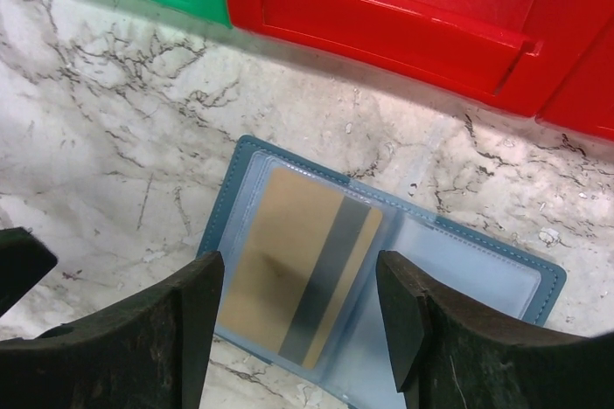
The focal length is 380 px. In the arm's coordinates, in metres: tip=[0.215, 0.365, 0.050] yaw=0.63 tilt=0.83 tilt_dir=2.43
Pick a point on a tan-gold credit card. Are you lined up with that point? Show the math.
Tan-gold credit card: at (313, 226)
Where the gripper would land if lowered vertically: (316, 248)
Error right in the picture ≈ -0.001 m
Error up in the picture ≈ 0.009 m
Picture right, in the arm's axes = (cos(yaw), sin(yaw)) = (cos(0.63), sin(0.63)) = (0.808, 0.589)
Picture up, in the arm's axes = (-sin(yaw), cos(yaw)) = (-0.589, 0.808)
Move = error right * picture right + error up * picture up = -0.001 * (0.808, 0.589) + 0.009 * (-0.589, 0.808) = (-0.006, 0.007) m
Goal = tip + move = (0.215, 0.365) + (-0.006, 0.007) = (0.209, 0.372) m
Distance to move = sqrt((-0.006)^2 + 0.007^2) = 0.009 m
Lined up (within 0.02 m)? 0.009 < 0.02, so yes
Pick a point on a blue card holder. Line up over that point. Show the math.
Blue card holder: at (496, 273)
Where the gripper would land if lowered vertically: (316, 248)
Error right in the picture ≈ 0.079 m
Error up in the picture ≈ -0.011 m
Picture right, in the arm's axes = (cos(yaw), sin(yaw)) = (cos(0.63), sin(0.63)) = (0.808, 0.589)
Picture up, in the arm's axes = (-sin(yaw), cos(yaw)) = (-0.589, 0.808)
Move = error right * picture right + error up * picture up = 0.079 * (0.808, 0.589) + (-0.011) * (-0.589, 0.808) = (0.070, 0.038) m
Goal = tip + move = (0.215, 0.365) + (0.070, 0.038) = (0.285, 0.403) m
Distance to move = sqrt(0.070^2 + 0.038^2) = 0.080 m
Lined up to begin with (within 0.02 m)? 0.080 >= 0.02, so no
